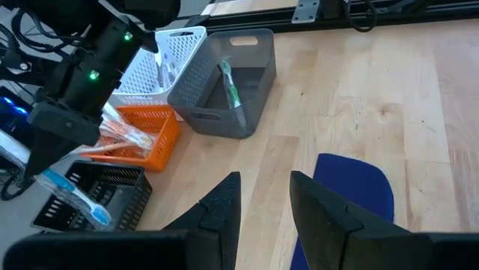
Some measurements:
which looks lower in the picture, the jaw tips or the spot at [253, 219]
the spot at [253, 219]
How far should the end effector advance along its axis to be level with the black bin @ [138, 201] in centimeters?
20.6
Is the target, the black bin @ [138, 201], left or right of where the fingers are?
left
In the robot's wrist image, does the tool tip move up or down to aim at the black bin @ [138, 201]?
down
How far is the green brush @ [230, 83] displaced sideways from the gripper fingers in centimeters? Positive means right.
-3.2
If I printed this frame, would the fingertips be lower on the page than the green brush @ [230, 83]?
yes
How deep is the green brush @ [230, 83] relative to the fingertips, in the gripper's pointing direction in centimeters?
37.9
